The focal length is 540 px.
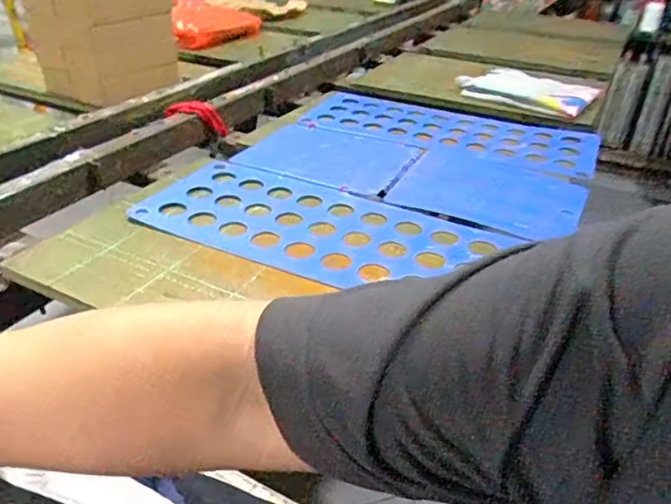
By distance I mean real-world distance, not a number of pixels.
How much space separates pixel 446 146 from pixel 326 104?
30.7 centimetres

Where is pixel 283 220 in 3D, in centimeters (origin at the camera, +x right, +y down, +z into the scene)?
(-7.4, -4.6, 77.3)

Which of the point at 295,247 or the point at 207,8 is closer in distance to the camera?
the point at 295,247

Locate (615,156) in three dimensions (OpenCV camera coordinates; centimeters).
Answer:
(114.1, -39.1, 220.3)

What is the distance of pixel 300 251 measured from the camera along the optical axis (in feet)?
2.330

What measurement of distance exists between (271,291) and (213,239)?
141 mm

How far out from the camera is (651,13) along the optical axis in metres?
2.070

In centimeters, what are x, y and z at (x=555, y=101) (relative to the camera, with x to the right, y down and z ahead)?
(47.7, -32.6, 117.0)

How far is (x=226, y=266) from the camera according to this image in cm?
68.0

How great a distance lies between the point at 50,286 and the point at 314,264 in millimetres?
314

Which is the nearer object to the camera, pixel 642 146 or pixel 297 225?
pixel 297 225

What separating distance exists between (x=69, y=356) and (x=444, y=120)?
3.217ft

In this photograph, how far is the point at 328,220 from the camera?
78.0cm

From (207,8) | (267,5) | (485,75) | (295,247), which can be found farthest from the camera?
(267,5)

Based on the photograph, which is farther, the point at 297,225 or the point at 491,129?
the point at 491,129

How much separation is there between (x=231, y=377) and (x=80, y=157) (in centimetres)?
72.0

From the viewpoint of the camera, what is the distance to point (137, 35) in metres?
1.211

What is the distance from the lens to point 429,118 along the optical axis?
43.56 inches

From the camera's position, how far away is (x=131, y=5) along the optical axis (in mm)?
1143

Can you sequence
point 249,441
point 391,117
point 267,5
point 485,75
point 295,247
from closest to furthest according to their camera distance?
point 249,441
point 295,247
point 391,117
point 485,75
point 267,5

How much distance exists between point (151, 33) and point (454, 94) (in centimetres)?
69.8

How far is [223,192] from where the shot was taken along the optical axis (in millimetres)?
835

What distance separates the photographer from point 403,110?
1150 mm
